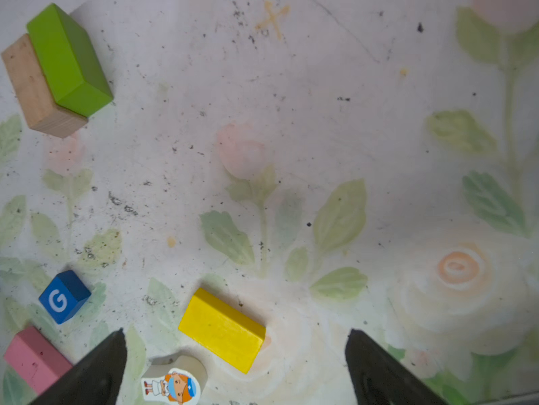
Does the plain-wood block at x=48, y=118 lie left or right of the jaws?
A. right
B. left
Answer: B. left
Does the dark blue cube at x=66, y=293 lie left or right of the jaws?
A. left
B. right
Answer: A. left
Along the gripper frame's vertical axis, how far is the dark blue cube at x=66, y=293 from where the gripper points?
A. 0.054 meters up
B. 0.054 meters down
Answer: B. 0.054 meters down
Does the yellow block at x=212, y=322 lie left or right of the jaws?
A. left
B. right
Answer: A. left
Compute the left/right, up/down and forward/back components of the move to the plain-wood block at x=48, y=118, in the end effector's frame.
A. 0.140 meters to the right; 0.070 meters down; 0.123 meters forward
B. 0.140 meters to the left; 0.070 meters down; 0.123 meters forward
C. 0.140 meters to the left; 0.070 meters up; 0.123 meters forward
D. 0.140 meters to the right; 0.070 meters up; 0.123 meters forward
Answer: C. 0.140 meters to the left; 0.070 meters up; 0.123 meters forward
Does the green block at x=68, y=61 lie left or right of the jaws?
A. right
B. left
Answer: B. left
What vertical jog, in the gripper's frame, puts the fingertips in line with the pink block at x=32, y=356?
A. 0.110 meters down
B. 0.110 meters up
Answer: A. 0.110 meters down
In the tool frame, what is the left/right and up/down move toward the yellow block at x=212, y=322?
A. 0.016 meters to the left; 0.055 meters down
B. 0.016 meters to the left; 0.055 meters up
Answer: A. 0.016 meters to the left; 0.055 meters down
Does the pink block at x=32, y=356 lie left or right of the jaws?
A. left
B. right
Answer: A. left
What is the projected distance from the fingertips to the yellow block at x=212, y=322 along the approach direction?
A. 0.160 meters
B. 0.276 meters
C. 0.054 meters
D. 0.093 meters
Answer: C. 0.054 meters
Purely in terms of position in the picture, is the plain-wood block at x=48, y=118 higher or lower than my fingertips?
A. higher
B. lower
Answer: A. higher
